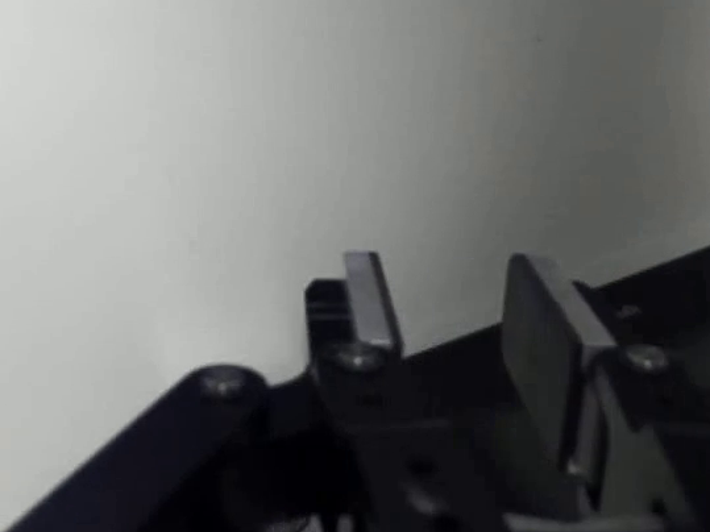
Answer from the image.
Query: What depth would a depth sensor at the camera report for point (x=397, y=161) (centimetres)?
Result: 47.0 centimetres
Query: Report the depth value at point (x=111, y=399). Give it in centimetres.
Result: 48.7 centimetres
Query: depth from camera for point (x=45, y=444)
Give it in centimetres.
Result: 48.7 centimetres
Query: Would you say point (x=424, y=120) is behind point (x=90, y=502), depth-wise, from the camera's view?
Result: yes
